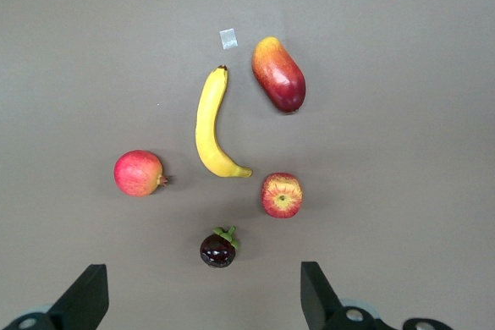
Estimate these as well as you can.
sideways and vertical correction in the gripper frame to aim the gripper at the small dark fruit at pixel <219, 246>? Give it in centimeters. 0.3 cm left, 13.8 cm down.
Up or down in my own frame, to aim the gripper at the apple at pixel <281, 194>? Down.
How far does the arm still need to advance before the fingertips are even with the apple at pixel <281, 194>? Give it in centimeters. 34.5 cm.
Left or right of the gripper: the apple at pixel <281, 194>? Right.
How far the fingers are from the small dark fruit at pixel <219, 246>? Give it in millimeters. 397 mm.
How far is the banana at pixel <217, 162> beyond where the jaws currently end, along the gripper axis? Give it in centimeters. 37.5 cm.
